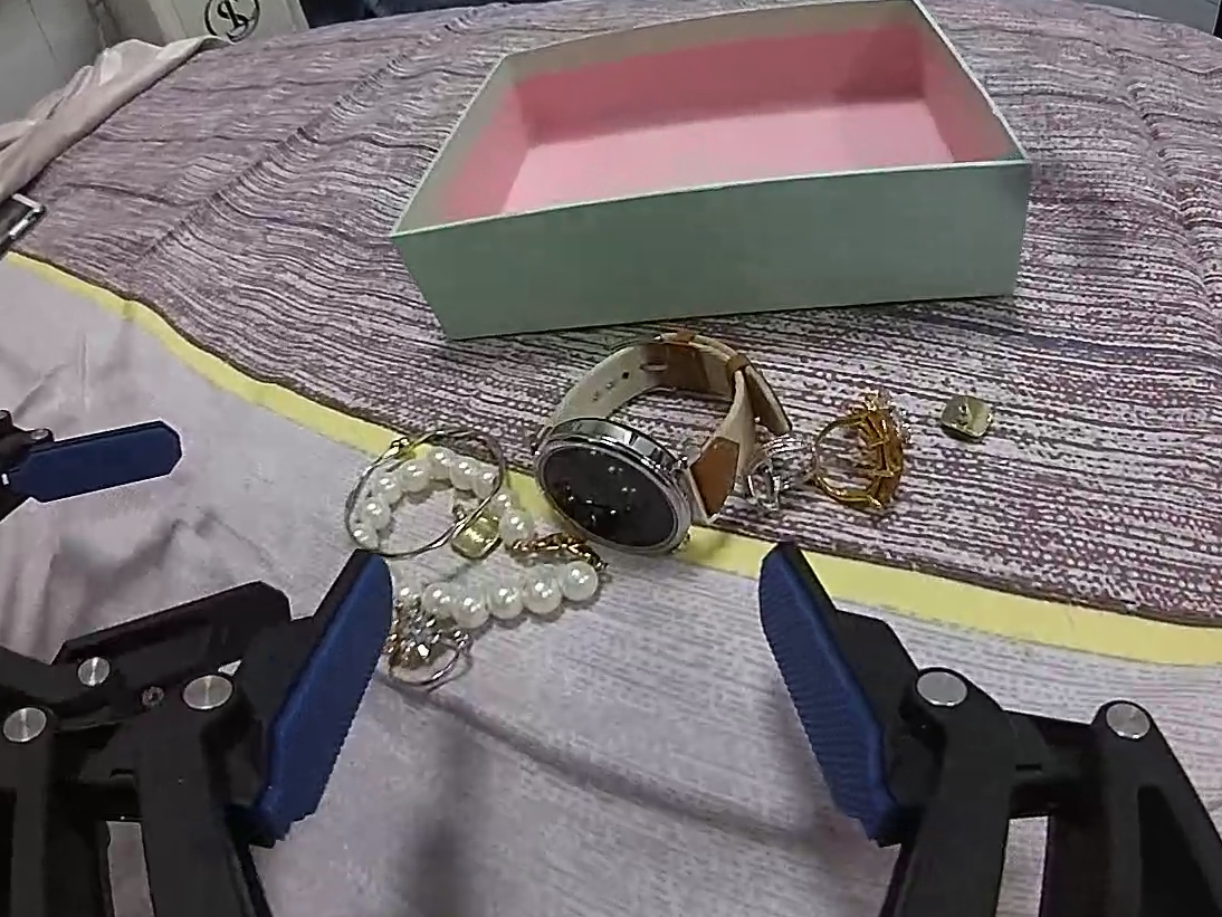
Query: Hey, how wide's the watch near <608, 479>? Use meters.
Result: The real-world width of the watch near <608, 479> is close to 0.062 m.
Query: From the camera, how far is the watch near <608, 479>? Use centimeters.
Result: The z-distance from the camera to the watch near <608, 479> is 15.5 cm.
